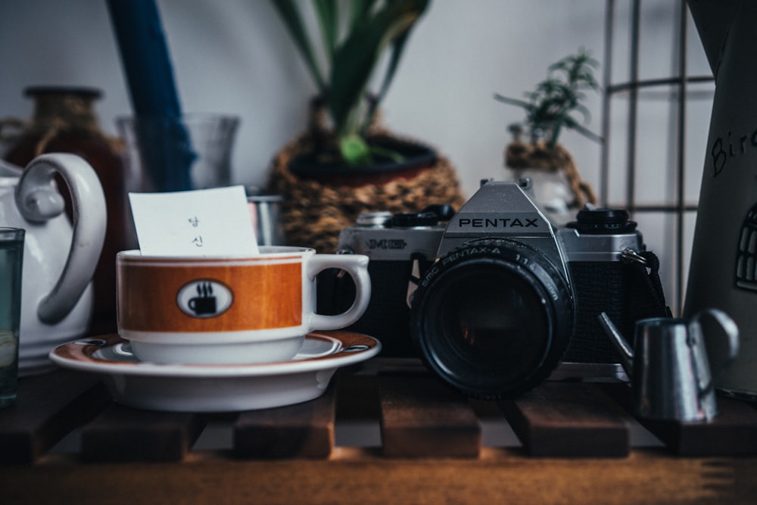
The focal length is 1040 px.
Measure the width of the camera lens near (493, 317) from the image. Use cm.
About 6.7 cm
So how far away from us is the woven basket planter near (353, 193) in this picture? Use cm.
About 63.4 cm
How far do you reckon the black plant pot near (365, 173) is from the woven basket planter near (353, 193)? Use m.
About 0.015 m
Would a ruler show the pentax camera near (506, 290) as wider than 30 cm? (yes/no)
No
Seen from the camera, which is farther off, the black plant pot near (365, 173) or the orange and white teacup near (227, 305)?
The black plant pot
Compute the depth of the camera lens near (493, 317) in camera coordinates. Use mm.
About 452 mm
